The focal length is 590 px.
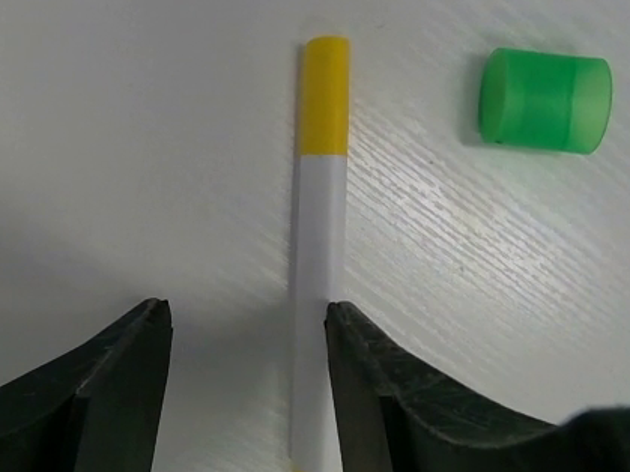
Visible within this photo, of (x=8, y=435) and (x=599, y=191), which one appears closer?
(x=8, y=435)

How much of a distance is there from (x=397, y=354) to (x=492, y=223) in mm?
82

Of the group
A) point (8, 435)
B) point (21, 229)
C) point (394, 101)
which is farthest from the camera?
point (394, 101)

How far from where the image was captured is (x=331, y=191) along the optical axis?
0.16m

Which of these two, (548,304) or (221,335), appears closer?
(221,335)

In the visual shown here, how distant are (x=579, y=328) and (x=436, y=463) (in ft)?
0.48

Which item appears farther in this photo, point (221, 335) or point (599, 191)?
point (599, 191)

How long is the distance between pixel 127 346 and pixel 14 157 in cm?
6.7

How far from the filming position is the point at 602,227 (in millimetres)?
183

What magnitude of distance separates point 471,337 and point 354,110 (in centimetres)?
7.4

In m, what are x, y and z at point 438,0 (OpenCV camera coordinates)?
(0.034, -0.065, 0.167)

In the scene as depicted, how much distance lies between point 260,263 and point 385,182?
4.1 cm

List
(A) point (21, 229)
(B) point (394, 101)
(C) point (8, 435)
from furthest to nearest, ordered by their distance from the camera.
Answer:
(B) point (394, 101)
(A) point (21, 229)
(C) point (8, 435)

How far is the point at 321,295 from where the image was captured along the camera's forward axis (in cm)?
16.2

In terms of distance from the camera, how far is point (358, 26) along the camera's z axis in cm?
16.2

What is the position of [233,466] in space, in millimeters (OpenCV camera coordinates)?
(-23, 64, 160)

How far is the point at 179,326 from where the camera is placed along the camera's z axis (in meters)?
0.15

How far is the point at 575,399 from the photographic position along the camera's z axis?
18.3 cm

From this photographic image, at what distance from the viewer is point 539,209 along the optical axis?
6.98 inches

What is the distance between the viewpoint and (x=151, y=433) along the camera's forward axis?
0.411 ft

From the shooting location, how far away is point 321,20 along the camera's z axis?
0.16m

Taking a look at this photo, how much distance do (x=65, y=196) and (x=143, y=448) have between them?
6.7 cm

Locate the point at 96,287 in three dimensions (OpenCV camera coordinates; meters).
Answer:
(-0.057, 0.014, 0.149)
